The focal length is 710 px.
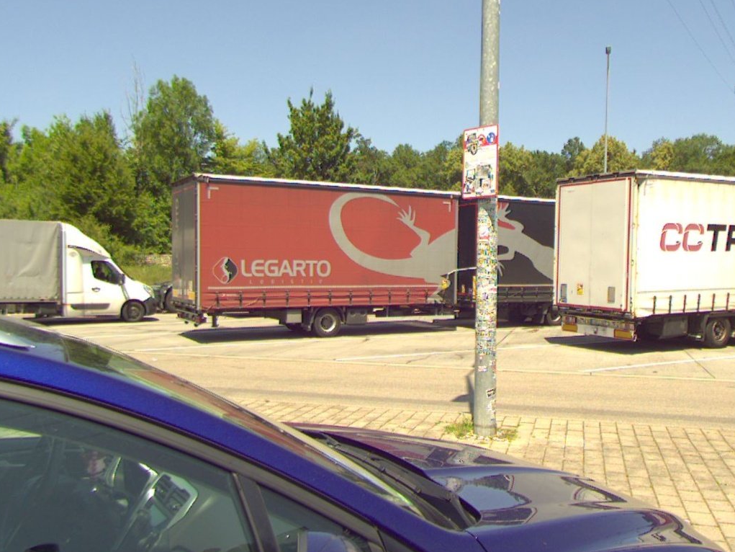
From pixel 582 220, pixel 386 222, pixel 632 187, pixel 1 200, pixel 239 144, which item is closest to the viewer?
pixel 632 187

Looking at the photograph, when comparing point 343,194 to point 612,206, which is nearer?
point 612,206

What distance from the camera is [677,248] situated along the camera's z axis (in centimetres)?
1648

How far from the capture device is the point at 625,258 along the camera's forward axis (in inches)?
617

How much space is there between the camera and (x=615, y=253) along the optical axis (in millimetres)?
15923

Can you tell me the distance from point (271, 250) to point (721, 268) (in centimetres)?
1126

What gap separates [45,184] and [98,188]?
4.14 m

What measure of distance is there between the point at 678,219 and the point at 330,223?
875 cm

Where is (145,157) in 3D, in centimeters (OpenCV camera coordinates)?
(-1313, -672, 4261)

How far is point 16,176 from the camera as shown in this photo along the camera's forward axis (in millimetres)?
44165

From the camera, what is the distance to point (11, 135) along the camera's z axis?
47.7 meters

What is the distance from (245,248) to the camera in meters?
18.0

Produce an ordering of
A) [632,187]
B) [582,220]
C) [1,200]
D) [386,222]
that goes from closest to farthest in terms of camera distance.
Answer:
1. [632,187]
2. [582,220]
3. [386,222]
4. [1,200]

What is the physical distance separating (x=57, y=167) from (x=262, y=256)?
24.7 metres

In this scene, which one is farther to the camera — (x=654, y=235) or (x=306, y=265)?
(x=306, y=265)

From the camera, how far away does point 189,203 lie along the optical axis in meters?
17.6

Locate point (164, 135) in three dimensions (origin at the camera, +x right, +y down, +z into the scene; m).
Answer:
(-11.56, -7.70, 41.15)

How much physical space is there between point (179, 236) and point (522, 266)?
34.1ft

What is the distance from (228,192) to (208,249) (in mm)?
1459

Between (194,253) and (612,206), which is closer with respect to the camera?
(612,206)

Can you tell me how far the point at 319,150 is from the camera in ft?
144

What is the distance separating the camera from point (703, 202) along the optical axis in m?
16.8

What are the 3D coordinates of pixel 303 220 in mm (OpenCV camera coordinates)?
(-1691, -1406, 18844)
